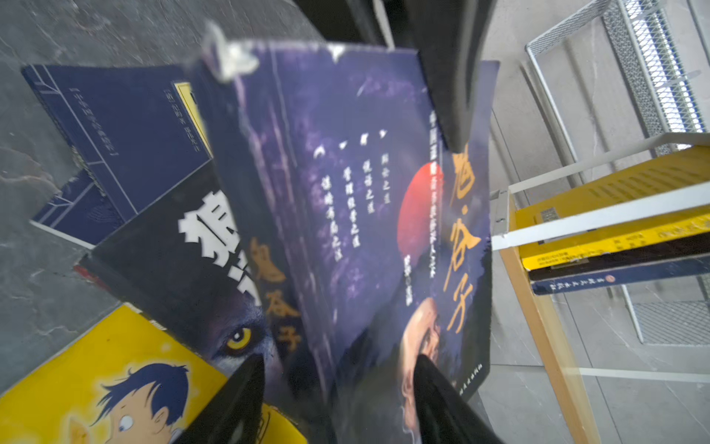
Measured against the claw, the yellow book at (619, 190) lies right.
Centering the claw on the dark blue paperback at (361, 208) means moving it 0.8 cm right and 5.8 cm up.
